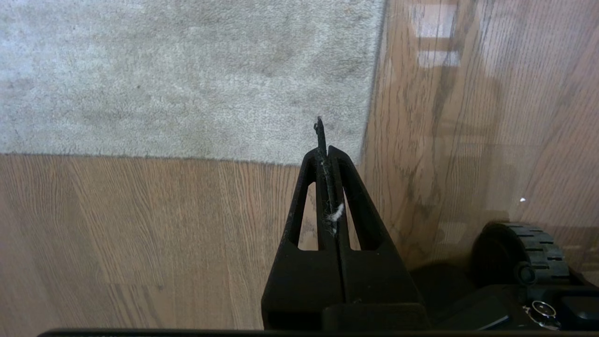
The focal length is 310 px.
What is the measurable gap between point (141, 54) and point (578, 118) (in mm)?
639

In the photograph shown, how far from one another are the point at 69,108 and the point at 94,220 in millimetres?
207

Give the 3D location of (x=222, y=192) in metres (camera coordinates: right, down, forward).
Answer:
(-0.130, 0.026, 0.515)

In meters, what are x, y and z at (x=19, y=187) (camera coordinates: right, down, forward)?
(-0.493, 0.017, 0.532)

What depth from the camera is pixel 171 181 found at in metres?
0.51

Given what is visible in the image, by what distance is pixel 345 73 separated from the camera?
1.359 feet

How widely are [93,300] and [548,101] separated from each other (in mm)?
900

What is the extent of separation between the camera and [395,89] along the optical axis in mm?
438

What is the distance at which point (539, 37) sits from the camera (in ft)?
1.32

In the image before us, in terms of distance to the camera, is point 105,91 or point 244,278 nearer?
point 105,91

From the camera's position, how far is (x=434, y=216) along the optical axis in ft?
1.72

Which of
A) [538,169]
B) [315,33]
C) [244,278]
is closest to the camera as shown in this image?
[315,33]

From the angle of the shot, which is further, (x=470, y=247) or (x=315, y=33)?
(x=470, y=247)

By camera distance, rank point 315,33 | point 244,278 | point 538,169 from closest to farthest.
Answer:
point 315,33 < point 538,169 < point 244,278

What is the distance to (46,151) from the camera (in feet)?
1.62

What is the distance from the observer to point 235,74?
0.42 m

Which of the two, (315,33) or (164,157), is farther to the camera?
(164,157)

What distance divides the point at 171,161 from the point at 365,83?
0.33 meters

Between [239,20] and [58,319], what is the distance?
0.73 meters

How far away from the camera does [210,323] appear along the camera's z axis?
648 mm

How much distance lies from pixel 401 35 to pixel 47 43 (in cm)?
48.7

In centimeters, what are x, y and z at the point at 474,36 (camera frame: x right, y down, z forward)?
(23.7, -19.1, 40.5)

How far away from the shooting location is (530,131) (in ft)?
1.50
